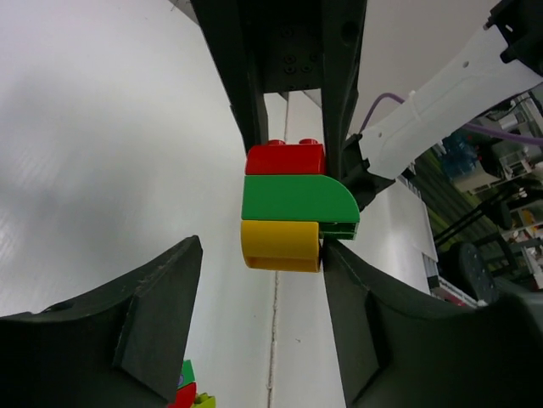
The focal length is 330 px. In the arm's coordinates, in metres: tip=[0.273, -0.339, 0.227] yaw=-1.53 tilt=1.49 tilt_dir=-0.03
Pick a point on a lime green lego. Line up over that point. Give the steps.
Lime green lego: at (311, 197)
Where the gripper would land: (259, 245)
Gap right in the picture ≈ 0.000 m
Gap up in the picture ≈ 0.008 m
Picture right, in the arm's axes = (cos(yaw), sin(yaw)) = (cos(-1.53), sin(-1.53)) = (0.041, -0.999)
Picture up, in the arm's axes = (-sin(yaw), cos(yaw)) = (0.999, 0.041)
Move = gap right × picture right + gap up × picture up = 0.000 × (0.041, -0.999) + 0.008 × (0.999, 0.041) = (0.008, 0.000) m
New position = tip + move = (0.273, -0.339) + (0.008, 0.000) = (0.281, -0.339) m
Length of the move = √(0.008² + 0.000²) = 0.008 m
Lined up before the move (within 0.02 m)? 0.008 < 0.02, so yes
